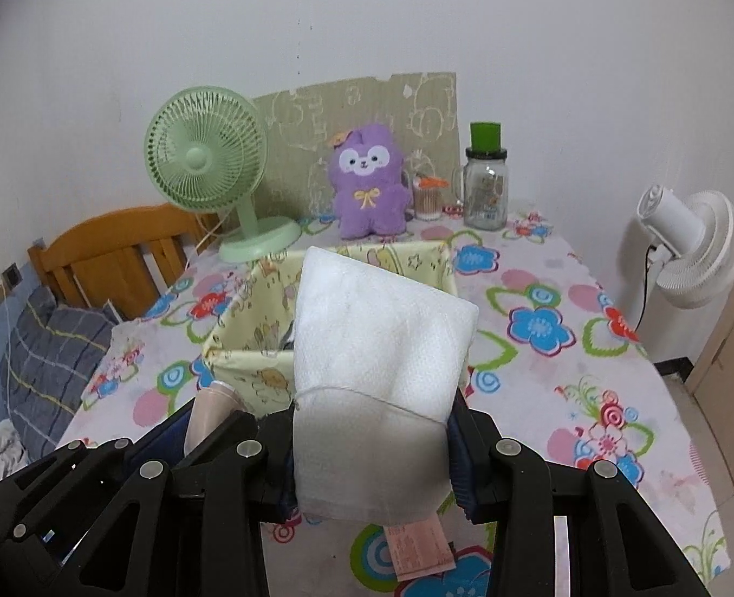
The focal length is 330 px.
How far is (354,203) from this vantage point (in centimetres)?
55.6

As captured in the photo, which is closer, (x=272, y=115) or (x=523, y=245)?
(x=523, y=245)

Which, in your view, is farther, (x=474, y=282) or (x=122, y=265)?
(x=122, y=265)

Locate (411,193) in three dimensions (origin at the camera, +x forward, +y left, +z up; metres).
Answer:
(0.605, -0.084, 0.197)

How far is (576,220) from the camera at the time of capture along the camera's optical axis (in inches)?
25.78

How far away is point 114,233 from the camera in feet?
2.407

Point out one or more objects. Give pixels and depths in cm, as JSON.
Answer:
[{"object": "table", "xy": [569, 362], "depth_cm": 29.0}]

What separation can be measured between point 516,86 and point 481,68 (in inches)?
3.14

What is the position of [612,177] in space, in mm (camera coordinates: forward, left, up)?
(578, -564, 283)

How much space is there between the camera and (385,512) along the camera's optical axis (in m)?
0.087

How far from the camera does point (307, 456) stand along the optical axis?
3.21 inches

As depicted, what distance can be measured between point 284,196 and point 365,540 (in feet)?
2.190

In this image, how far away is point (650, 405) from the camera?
221 mm

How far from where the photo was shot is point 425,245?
324 mm

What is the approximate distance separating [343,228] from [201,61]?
49.9 centimetres

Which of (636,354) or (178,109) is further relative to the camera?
(178,109)

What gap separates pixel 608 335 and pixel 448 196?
1.271ft

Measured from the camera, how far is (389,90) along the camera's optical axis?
1.811 ft
